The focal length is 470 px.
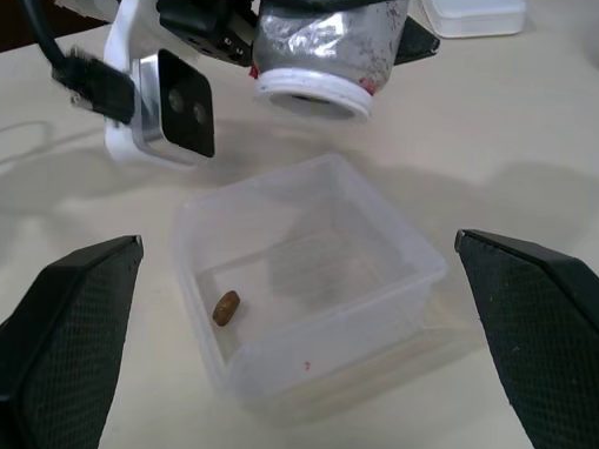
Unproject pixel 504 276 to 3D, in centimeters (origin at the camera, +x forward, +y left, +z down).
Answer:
(8.9, -3.8, 1.0)

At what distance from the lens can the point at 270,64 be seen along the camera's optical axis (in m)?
0.15

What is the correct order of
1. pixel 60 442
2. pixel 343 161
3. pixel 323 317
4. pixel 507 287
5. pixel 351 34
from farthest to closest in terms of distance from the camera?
1. pixel 343 161
2. pixel 323 317
3. pixel 351 34
4. pixel 507 287
5. pixel 60 442

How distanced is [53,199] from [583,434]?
36.6 centimetres

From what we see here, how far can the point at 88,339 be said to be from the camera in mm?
71

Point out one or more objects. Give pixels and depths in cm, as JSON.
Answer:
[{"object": "box", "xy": [391, 235], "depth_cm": 25.4}]

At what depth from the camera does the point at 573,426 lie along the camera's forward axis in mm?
70

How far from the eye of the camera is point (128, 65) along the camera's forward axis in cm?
16.6

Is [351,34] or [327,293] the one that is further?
[327,293]

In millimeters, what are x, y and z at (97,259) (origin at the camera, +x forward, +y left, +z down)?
(79, 36, 6)

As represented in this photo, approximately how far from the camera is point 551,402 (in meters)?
0.07

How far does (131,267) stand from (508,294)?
74mm

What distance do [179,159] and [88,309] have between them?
11.5 cm

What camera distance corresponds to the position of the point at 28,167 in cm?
38.2

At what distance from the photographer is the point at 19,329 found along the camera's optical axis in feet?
0.20

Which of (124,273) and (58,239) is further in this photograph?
(58,239)

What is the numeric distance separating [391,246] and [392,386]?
7.3cm

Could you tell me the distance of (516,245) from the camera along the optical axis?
0.297 ft
